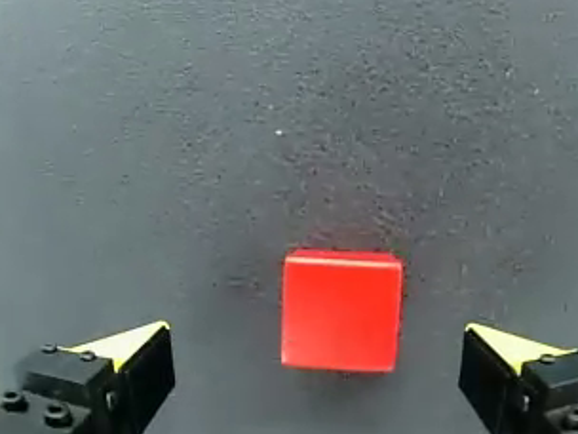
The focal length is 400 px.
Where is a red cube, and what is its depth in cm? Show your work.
Position in the image: (339, 311)
Edges: (282, 309), (402, 314)
Size in the image = √((402 − 282)² + (314 − 309)²) = 120 px
Real size ≈ 3.2 cm
Distance = focal length × real size / size in the image = 400 × 3.2 / 120 = 10.7 cm
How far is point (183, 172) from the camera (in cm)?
14.0
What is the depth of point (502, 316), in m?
0.126
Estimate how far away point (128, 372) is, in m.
0.077
